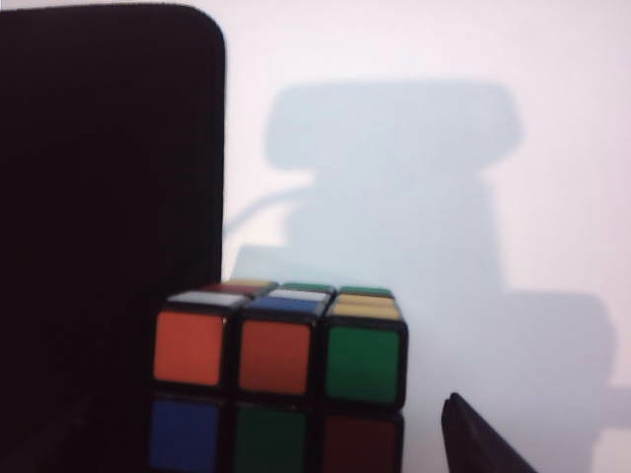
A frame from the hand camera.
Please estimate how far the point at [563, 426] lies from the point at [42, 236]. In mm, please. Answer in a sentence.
The vector from the point at [563, 426] to the point at [42, 236] has a length of 190 millimeters.
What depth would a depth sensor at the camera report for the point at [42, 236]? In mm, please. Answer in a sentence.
In this image, the depth of the point at [42, 236] is roughly 160 millimeters.
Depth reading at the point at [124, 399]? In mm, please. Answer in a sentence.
Seen from the camera, the point at [124, 399] lies at a depth of 158 millimeters.
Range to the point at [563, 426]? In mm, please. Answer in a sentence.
The point at [563, 426] appears at a camera distance of 148 millimeters.
